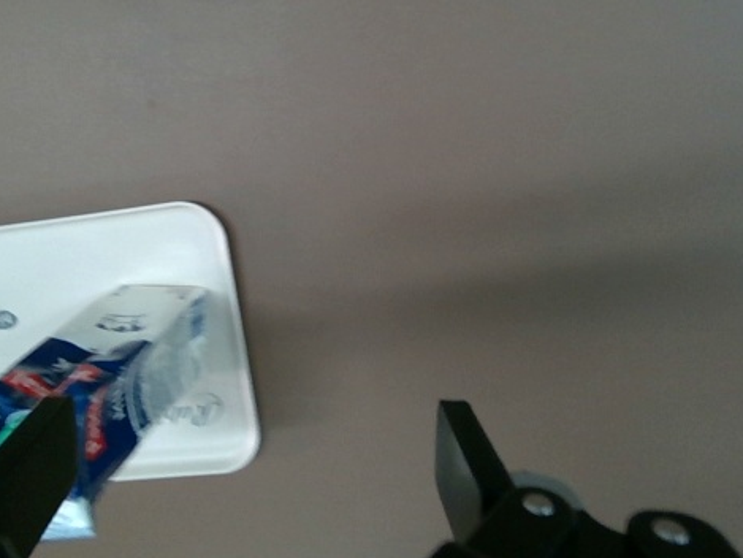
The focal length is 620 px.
Compute the lateral displacement of the tray at (8,284) from the center of the fingertips.
a) 228 mm to the right
b) 228 mm to the left
b
how far in front of the tool tip is the tray at (8,284), along the approach
a) 336 mm
b) 196 mm
a
